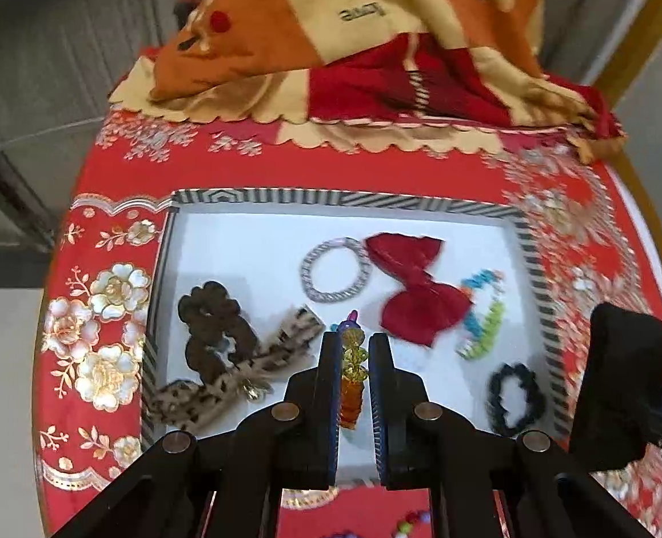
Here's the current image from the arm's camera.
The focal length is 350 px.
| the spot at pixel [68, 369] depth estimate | 23.4 cm |
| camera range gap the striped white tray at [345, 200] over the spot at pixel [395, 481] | 23.7 cm |
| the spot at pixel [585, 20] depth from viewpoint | 45.5 cm |
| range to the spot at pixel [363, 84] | 36.9 cm |
